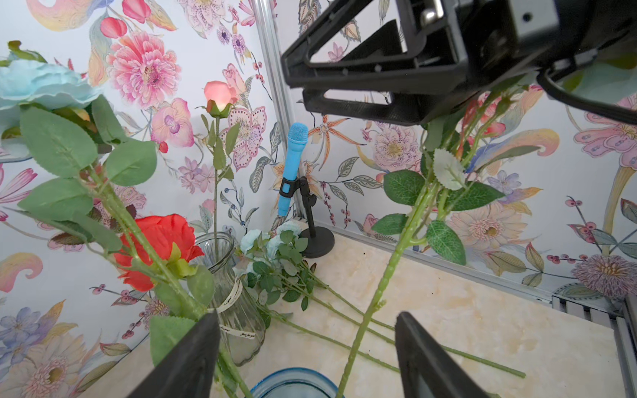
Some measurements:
| depth reading for the spot at <343, 301> | 53.3 centimeters. |
| distance from camera to the spot at <229, 326> | 41.4 centimeters. |
| how much farther the spot at <61, 256> is than the spot at <73, 115> | 21.8 centimeters. |
